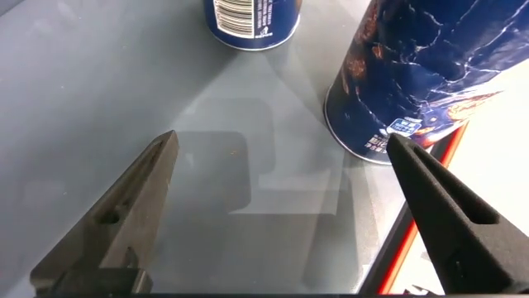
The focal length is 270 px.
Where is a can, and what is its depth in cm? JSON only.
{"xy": [438, 52], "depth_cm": 8.8}
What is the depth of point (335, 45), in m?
0.191
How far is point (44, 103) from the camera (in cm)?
17.5
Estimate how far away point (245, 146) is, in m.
0.161
